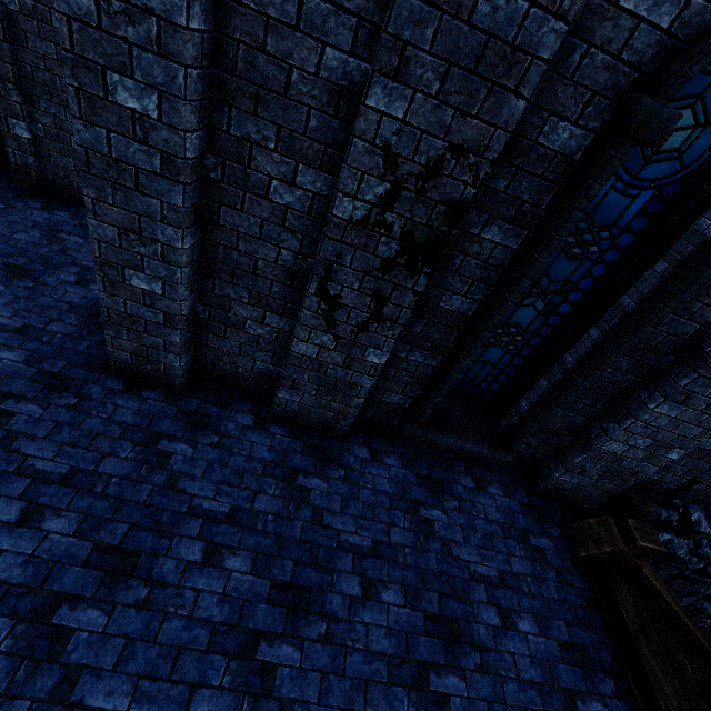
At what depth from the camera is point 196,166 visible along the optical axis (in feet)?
9.02

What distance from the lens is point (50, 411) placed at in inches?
142

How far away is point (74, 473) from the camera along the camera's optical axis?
10.8 ft

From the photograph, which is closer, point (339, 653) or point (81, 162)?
point (81, 162)

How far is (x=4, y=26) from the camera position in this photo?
475 cm

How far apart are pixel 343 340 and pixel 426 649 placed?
293cm

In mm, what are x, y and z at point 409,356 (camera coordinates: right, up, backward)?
(605, -6, -3992)

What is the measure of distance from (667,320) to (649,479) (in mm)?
2921

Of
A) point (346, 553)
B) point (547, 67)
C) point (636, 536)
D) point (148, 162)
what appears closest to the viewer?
point (547, 67)

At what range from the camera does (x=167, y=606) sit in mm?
2832

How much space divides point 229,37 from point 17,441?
3.85 metres

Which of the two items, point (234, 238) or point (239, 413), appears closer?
point (234, 238)

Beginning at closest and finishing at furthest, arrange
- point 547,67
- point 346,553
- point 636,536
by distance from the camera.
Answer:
1. point 547,67
2. point 346,553
3. point 636,536

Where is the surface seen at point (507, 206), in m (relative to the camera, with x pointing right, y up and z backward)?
(1.24, 1.22, -2.90)

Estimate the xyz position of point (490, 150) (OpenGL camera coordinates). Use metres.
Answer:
(0.92, 1.39, -2.42)

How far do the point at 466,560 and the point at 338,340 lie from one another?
2827mm

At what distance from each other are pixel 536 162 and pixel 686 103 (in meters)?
1.28

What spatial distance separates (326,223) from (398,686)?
152 inches

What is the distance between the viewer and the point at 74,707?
7.61ft

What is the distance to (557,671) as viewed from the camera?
344 centimetres

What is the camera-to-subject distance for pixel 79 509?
3096 mm

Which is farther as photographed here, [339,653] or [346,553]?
[346,553]

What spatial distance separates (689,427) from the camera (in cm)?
394
